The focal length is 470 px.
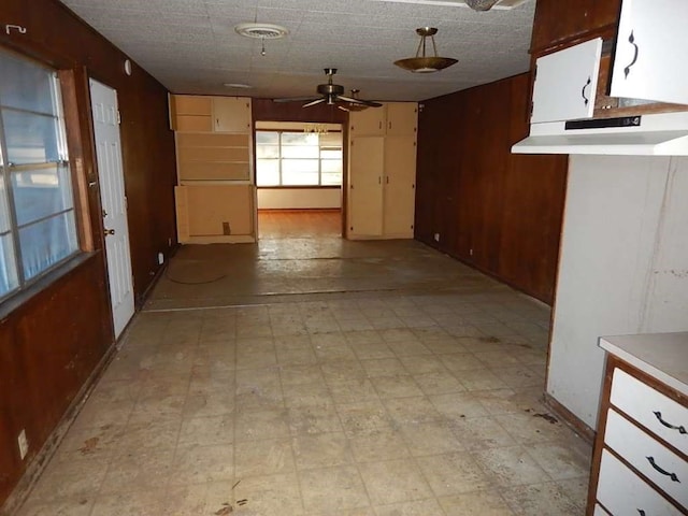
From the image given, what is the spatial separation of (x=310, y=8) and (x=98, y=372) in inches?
103

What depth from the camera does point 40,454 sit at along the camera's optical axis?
2154 millimetres

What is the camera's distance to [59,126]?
2.78 m

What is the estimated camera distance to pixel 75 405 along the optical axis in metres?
2.62

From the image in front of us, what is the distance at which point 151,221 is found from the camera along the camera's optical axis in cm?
509

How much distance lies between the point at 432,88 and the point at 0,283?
17.4 feet

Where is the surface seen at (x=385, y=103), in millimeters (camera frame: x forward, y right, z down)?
(7430, 655, -2440)

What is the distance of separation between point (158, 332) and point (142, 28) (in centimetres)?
225

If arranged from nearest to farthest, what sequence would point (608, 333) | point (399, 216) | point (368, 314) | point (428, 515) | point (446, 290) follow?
1. point (428, 515)
2. point (608, 333)
3. point (368, 314)
4. point (446, 290)
5. point (399, 216)

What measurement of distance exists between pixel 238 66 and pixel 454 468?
4076 mm

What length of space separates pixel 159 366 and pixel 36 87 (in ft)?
6.01

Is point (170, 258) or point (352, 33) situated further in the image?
point (170, 258)

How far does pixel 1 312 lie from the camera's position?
1.89m

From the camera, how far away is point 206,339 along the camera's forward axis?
144 inches

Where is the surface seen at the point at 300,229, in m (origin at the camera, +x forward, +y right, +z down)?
(8.84, -0.82, -0.54)

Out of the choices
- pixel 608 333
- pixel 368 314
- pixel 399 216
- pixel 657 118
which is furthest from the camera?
pixel 399 216

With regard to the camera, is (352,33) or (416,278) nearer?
(352,33)

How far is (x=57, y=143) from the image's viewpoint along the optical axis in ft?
9.04

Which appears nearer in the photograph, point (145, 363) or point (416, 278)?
point (145, 363)

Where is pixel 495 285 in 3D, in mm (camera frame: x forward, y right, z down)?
(5207, 1674, 304)

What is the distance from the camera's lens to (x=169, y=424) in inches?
99.1

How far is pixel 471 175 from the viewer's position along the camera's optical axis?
19.7 ft

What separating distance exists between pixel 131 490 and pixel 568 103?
247cm
